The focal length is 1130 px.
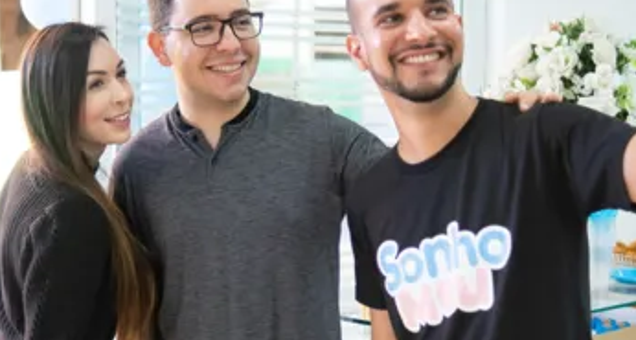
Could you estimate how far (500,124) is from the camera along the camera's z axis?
1624 millimetres

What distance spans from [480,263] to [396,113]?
28 cm

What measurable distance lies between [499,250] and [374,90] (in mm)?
2376

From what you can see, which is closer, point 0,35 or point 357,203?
point 357,203

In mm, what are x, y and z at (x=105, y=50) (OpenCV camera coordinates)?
(-413, -233, 2196)

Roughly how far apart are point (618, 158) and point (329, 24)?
2.38m

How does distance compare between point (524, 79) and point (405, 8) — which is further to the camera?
point (524, 79)

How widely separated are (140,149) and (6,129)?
6.59 m

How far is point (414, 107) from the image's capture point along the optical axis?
166 cm

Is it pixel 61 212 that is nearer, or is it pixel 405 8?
pixel 405 8

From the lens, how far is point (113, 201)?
2161mm

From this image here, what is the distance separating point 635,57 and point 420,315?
119 cm

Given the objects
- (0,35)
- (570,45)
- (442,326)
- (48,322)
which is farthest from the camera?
(0,35)

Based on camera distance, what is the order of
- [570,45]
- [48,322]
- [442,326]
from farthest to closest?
[570,45], [48,322], [442,326]

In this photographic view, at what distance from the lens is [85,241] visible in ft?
6.44

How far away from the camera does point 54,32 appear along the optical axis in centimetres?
217

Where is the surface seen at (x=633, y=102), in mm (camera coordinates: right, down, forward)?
(689, -149, 2487)

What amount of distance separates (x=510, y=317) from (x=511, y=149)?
23 cm

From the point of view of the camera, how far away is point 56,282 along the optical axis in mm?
1946

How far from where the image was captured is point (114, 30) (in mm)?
3160

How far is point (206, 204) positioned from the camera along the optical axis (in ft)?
6.84

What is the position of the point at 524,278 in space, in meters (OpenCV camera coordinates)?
(0.28, 0.15, 1.55)

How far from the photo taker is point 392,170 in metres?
1.68
